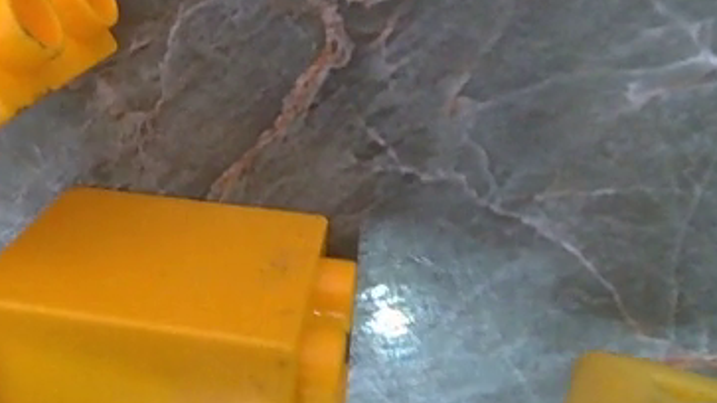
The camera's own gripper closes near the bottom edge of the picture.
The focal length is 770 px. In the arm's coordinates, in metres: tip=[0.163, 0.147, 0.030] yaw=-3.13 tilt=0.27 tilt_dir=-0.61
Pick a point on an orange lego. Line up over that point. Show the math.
Orange lego: pixel (157, 340)
Going straight down, the gripper lands at: (265, 388)
Gap right in the picture ≈ -0.009 m
Gap up in the picture ≈ 0.012 m
Picture right, in the arm's axes = (cos(yaw), sin(yaw)) = (cos(-3.13), sin(-3.13)) = (-1.000, -0.012)
Picture up, in the arm's axes = (-sin(yaw), cos(yaw)) = (0.012, -1.000)
Move = gap right · picture right + gap up · picture up = -0.009 · (-1.000, -0.012) + 0.012 · (0.012, -1.000) = (0.009, -0.012) m
New position = tip + move = (0.163, 0.147) + (0.009, -0.012) = (0.172, 0.135) m
Distance to move = √(0.009² + (-0.012)²) = 0.015 m
Lined up before moving (within 0.02 m)? 0.015 < 0.02, so yes
